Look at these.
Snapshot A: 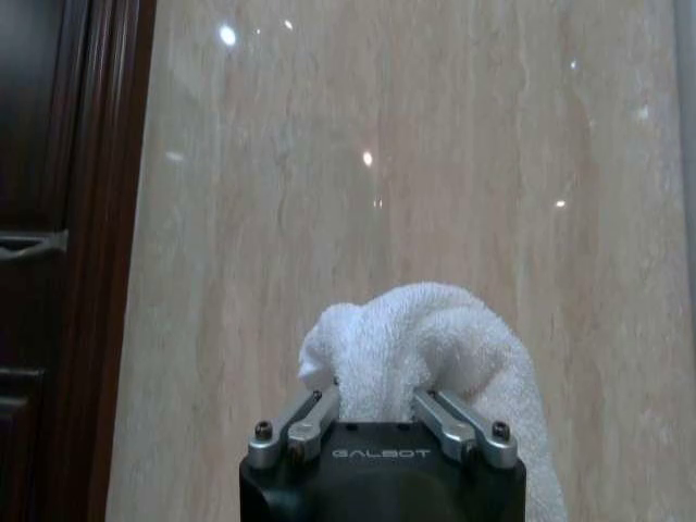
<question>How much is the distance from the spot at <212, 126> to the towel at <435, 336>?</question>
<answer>24.9 cm.</answer>
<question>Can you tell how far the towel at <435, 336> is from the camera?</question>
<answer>16.0 cm.</answer>
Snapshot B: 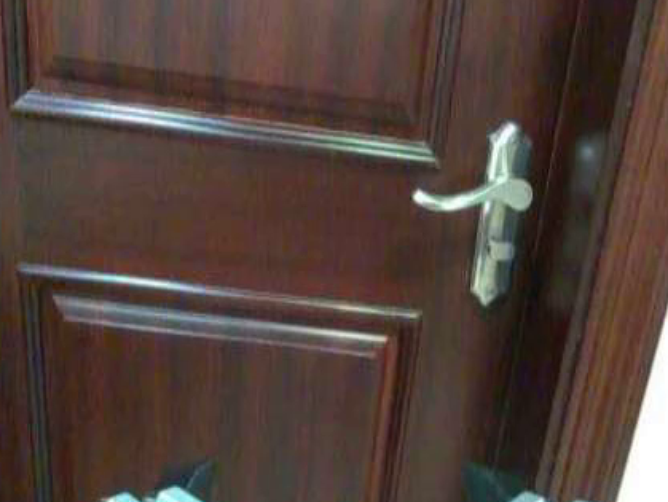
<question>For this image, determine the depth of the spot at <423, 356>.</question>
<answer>56.5 cm.</answer>
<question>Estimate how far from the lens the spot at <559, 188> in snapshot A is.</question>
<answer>25.6 cm.</answer>
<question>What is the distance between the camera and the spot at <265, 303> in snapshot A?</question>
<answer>28.1 cm.</answer>
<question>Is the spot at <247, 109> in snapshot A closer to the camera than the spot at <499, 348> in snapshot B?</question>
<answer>Yes.</answer>
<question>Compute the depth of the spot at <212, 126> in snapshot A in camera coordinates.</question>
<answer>31.2 cm.</answer>
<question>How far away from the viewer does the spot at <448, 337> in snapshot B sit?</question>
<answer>56.1 cm.</answer>
